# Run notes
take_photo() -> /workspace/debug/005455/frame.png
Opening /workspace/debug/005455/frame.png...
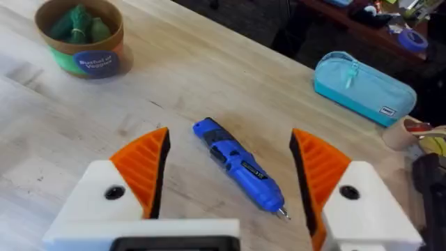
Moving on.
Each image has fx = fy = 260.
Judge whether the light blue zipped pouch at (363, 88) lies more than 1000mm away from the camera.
no
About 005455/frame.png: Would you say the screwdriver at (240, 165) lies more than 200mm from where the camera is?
yes
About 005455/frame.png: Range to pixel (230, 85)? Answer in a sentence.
That's 566mm.
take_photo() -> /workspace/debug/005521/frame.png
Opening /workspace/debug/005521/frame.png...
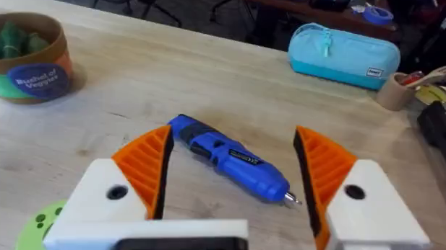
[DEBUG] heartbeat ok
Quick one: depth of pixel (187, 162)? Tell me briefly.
Close to 451mm.
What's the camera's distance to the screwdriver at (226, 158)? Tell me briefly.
Depth: 384mm.
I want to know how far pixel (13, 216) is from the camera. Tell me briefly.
Roughly 364mm from the viewpoint.
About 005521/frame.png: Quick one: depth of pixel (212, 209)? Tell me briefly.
Maybe 423mm.
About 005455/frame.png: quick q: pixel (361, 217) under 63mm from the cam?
no
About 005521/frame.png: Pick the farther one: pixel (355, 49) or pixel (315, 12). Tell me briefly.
Looks like pixel (315, 12).
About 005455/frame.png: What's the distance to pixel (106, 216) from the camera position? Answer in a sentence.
I'd estimate 103mm.
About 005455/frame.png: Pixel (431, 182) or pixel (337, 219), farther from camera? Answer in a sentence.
I think pixel (431, 182).
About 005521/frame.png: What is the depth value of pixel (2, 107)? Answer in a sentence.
It's 427mm away.
